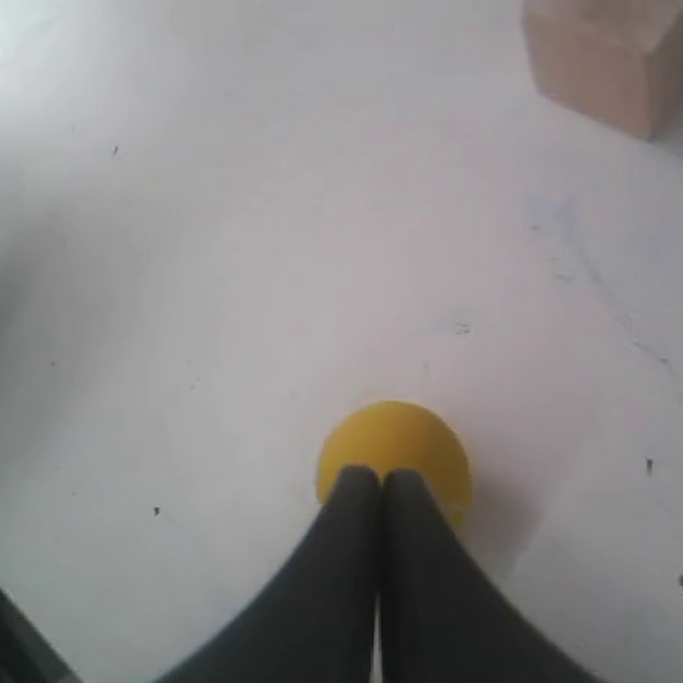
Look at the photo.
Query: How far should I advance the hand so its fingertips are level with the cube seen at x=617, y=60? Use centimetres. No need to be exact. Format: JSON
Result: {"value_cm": 21}
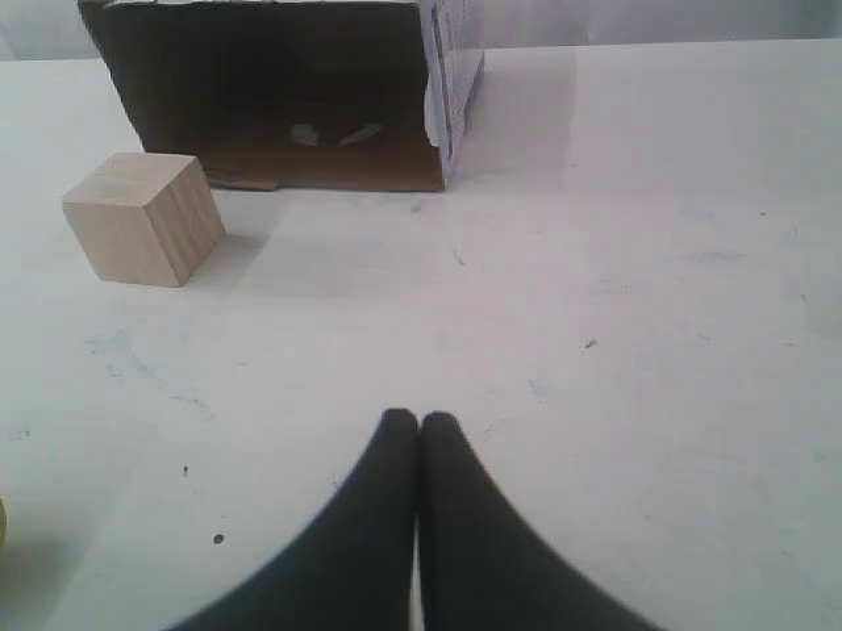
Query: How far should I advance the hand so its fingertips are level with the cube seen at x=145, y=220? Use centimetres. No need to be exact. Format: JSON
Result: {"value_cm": 27}
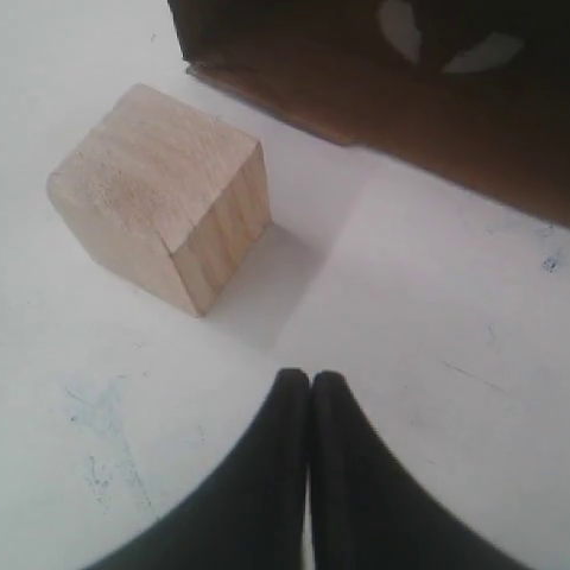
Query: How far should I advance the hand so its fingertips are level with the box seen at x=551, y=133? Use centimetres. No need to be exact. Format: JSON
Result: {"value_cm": 21}
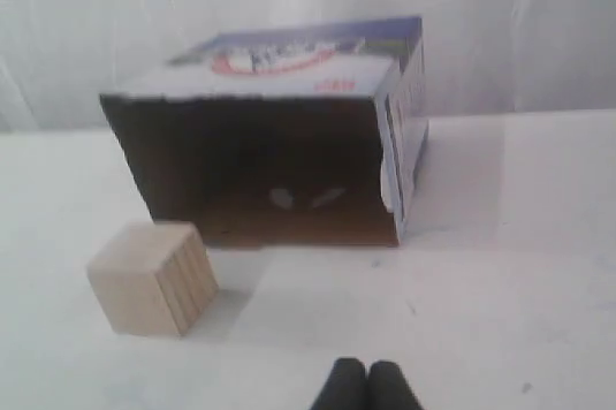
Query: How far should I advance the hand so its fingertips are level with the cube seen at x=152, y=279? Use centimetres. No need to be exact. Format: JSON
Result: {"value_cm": 27}
